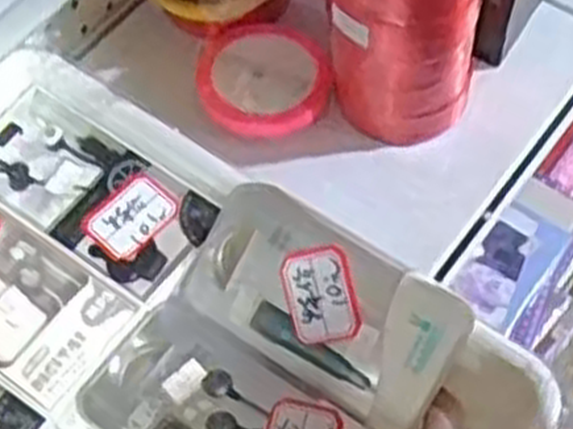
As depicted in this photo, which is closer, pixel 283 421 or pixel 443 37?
pixel 283 421

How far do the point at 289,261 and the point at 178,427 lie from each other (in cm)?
10.1

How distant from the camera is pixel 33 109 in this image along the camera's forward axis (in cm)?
60.7

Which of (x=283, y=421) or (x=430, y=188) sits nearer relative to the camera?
(x=283, y=421)

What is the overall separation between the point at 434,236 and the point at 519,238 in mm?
313

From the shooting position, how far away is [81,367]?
0.519 meters

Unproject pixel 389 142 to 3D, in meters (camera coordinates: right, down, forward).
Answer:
(0.063, -0.044, 0.614)

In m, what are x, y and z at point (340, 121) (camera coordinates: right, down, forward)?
(0.034, -0.059, 0.629)

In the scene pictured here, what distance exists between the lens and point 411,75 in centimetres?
56.5

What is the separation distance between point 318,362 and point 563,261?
17.48 inches

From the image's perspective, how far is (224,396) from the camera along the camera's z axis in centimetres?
51.2

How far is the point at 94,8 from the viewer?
2.206 feet

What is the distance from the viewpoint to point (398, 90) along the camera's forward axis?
1.887ft

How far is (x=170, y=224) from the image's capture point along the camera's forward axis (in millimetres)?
561

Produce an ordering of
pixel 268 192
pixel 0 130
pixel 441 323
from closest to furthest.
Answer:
pixel 441 323 → pixel 268 192 → pixel 0 130

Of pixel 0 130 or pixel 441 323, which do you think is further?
pixel 0 130

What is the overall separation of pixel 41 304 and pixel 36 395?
51 millimetres

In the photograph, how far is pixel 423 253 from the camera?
0.585m

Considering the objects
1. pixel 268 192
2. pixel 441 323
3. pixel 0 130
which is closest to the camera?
pixel 441 323

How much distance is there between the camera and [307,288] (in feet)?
1.679

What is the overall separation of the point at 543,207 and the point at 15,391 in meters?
0.547

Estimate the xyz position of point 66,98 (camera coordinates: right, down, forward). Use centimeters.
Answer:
(-13.2, -7.0, 60.5)
